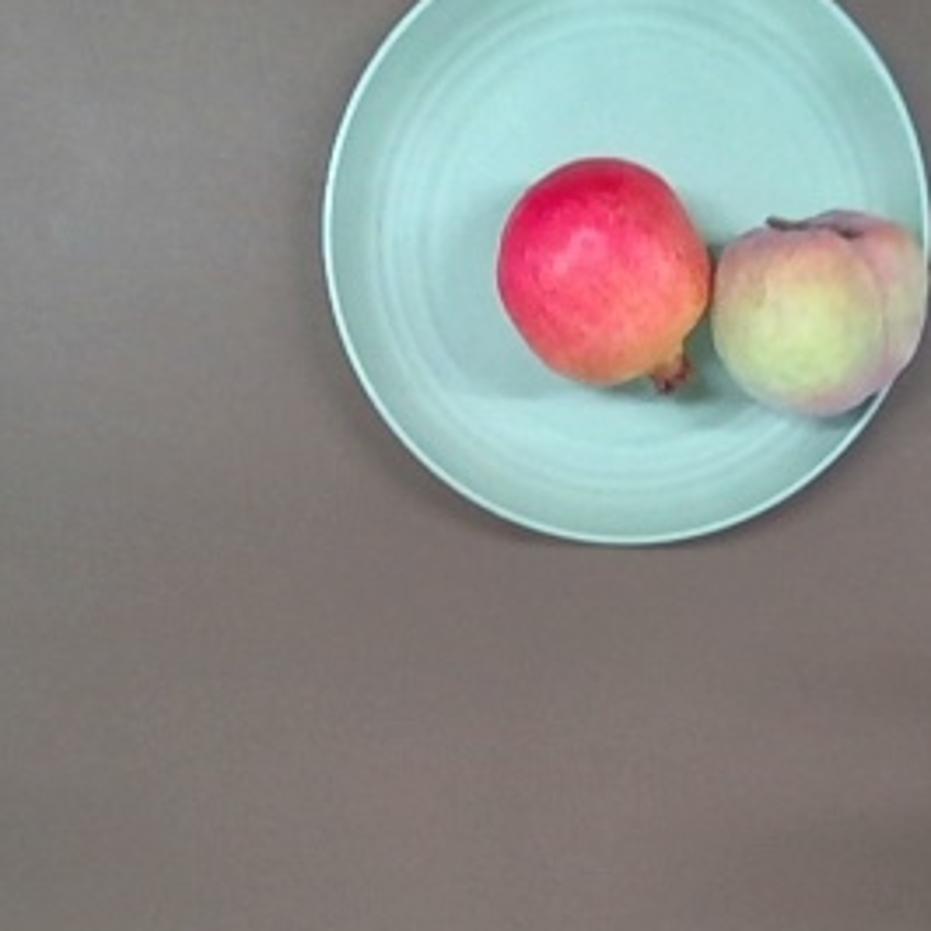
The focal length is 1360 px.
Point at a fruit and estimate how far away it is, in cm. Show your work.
Location: (600, 257)
Endpoints: (594, 383), (614, 160)
Span in the image = √((614 - 594)² + (383 - 160)²) = 224 px
True span ≈ 7.7 cm
Distance = focal length × true span / span in the image = 1360 × 7.7 / 224 = 46.8 cm
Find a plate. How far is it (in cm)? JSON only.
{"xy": [670, 47], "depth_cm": 51.0}
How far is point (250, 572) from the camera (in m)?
0.548
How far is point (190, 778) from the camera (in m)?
0.563
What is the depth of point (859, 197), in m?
0.520
